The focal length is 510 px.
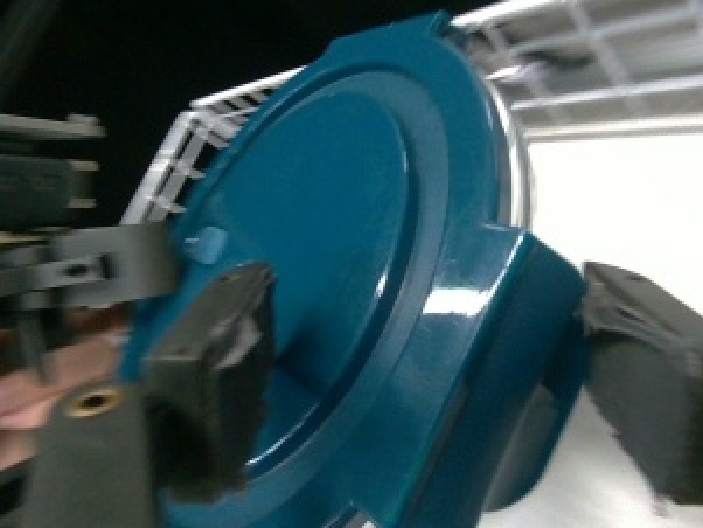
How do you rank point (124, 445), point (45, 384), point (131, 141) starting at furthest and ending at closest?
point (131, 141) > point (45, 384) > point (124, 445)

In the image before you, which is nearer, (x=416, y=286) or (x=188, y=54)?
(x=416, y=286)

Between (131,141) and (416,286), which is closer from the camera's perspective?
(416,286)

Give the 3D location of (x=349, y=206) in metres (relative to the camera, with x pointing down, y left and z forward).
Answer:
(-0.013, 0.000, 0.114)

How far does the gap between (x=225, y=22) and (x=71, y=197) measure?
1.16m

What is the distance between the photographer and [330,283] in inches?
4.17

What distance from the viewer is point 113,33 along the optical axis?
1136 millimetres

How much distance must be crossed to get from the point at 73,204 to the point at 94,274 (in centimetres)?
10.8

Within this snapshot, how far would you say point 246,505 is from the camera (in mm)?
89

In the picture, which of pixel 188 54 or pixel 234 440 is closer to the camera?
pixel 234 440

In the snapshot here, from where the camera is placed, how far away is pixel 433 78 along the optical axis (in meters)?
0.11

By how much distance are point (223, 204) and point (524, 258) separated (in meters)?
0.13

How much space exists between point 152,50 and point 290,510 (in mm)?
1301

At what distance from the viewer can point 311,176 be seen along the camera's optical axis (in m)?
0.14

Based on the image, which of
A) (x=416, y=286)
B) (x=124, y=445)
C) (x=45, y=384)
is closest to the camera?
(x=124, y=445)

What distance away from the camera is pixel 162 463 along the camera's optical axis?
0.07 metres

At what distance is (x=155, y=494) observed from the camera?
6.1 cm

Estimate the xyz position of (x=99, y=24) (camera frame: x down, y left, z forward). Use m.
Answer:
(-0.511, 0.536, 1.116)

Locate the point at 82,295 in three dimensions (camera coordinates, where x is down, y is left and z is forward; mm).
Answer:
(10, 85, 166)

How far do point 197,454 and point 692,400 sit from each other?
72mm

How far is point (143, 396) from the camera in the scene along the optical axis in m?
0.08

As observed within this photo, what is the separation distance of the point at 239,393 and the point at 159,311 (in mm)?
118

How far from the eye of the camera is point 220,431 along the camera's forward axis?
0.08 m
